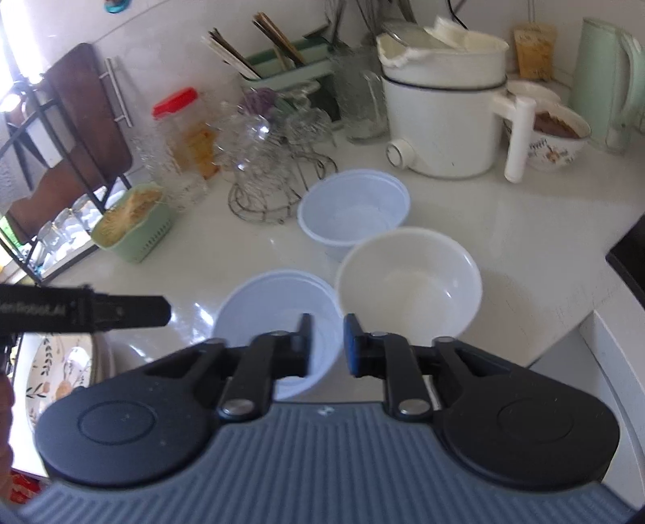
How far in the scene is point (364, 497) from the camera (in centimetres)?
3.2

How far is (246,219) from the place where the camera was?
40.5 cm

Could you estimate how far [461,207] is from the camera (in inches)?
13.24

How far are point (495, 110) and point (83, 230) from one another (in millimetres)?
764

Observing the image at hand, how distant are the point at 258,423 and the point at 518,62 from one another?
0.962 metres

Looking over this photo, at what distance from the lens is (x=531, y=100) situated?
0.787ft

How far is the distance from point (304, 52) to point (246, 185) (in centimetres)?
31.0

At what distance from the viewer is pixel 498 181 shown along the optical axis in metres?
0.352

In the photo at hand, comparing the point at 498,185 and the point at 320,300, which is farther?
the point at 498,185

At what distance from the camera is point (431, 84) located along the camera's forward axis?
27.9 centimetres

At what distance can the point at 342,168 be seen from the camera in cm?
43.9

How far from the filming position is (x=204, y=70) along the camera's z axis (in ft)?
1.517

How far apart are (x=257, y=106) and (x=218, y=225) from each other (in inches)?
7.04

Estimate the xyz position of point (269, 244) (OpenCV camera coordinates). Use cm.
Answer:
(-6.8, -0.3, 36.2)

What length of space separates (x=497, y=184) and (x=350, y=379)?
31.3cm

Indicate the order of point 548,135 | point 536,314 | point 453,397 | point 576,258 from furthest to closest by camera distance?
point 548,135 > point 576,258 > point 536,314 > point 453,397

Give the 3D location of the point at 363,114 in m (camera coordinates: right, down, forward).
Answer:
(0.061, -0.209, 0.431)

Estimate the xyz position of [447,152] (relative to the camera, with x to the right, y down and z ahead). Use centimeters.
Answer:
(15.5, -12.0, 33.9)

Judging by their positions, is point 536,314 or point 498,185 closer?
point 536,314

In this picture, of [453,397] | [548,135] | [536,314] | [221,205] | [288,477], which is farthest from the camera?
[221,205]

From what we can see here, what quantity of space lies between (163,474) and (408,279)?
0.272 metres

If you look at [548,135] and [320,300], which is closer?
[320,300]

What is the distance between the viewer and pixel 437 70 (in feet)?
0.857
